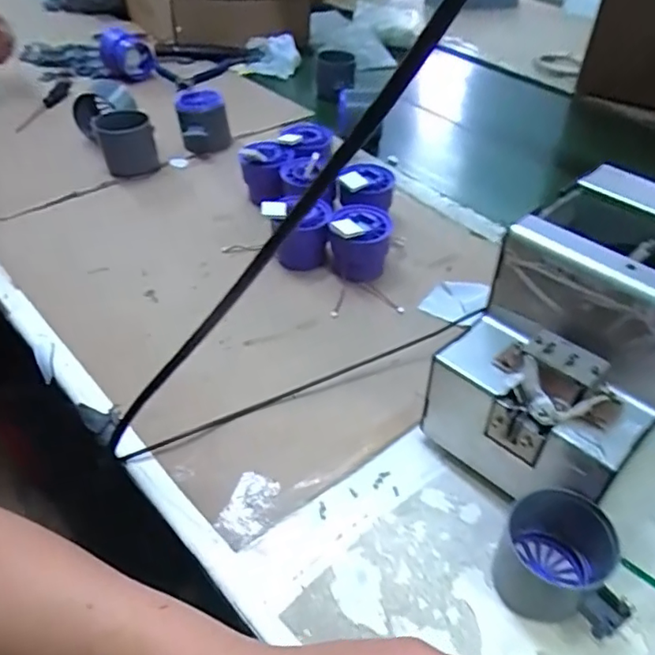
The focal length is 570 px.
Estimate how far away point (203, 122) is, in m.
0.65
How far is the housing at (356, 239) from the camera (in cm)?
51.5
